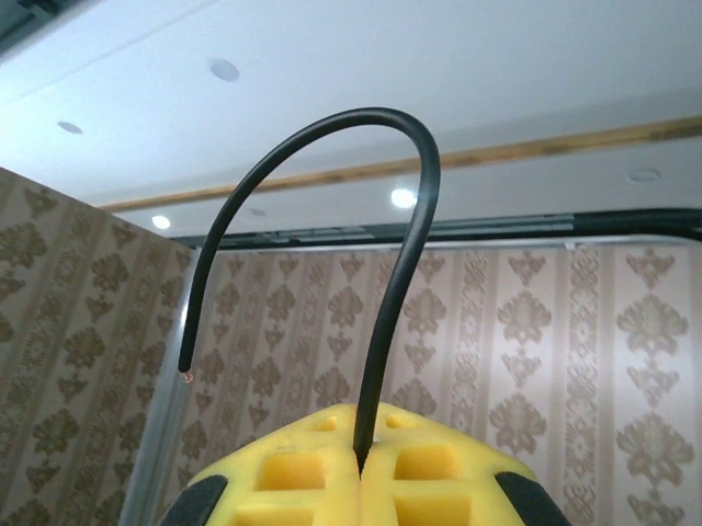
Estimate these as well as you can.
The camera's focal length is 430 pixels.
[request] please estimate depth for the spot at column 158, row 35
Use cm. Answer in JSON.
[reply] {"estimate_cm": 184.5}
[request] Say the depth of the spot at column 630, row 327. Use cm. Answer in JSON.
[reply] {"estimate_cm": 50.1}
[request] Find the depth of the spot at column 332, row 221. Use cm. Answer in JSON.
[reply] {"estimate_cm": 348.8}
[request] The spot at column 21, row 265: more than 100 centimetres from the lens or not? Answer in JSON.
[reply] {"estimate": false}
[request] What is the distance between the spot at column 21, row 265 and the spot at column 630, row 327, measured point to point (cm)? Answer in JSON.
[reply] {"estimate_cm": 84.1}
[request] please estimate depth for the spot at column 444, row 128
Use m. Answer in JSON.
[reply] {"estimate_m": 2.184}
